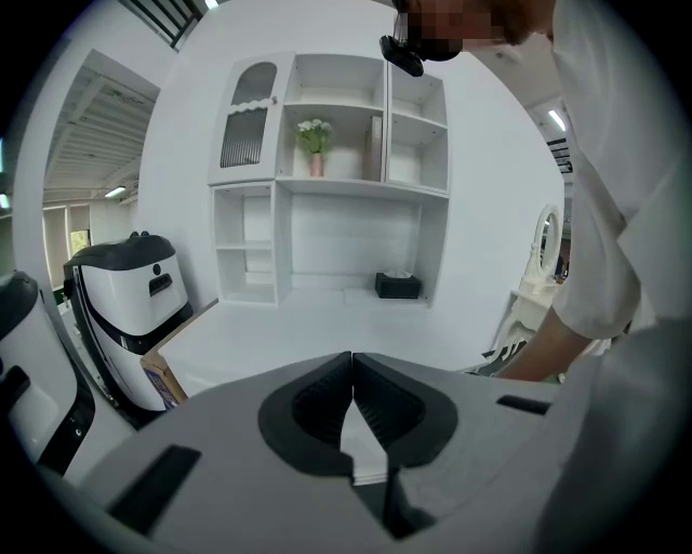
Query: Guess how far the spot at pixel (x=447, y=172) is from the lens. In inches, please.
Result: Maybe 21.5 in.
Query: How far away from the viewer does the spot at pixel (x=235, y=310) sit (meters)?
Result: Approximately 0.588 m.
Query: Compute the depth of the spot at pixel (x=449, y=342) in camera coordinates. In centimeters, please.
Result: Estimated at 47.9 cm.
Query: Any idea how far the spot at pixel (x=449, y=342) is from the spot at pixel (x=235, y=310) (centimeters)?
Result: That's roughly 81.8 cm.
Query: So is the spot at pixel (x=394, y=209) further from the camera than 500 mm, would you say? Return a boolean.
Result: True
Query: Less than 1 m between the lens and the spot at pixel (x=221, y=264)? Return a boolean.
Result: True
